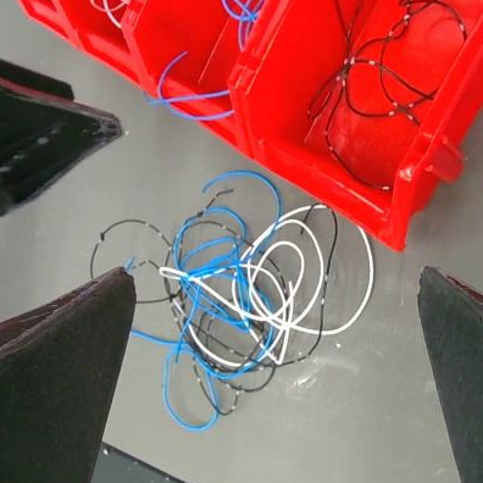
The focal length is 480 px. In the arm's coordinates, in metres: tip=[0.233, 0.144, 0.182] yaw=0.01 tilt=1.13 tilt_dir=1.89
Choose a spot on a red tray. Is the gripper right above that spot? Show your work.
Red tray: at (294, 51)
Going straight down, the gripper lands at: (429, 285)
Offset right in the image ≈ -0.056 m
Offset up in the image ≈ 0.139 m
Image right, in the arm's axes = (cos(yaw), sin(yaw)) = (cos(0.01), sin(0.01)) = (1.000, 0.010)
Image up, in the arm's axes = (-sin(yaw), cos(yaw)) = (-0.010, 1.000)
Move = offset right · image right + offset up · image up = -0.056 · (1.000, 0.010) + 0.139 · (-0.010, 1.000) = (-0.057, 0.138) m
Target = tip + move = (0.233, 0.144) + (-0.057, 0.138) = (0.176, 0.282) m
Length of the move = √((-0.057)² + 0.138²) = 0.149 m
Lined up (within 0.02 m)? 0.149 ≥ 0.02, so no
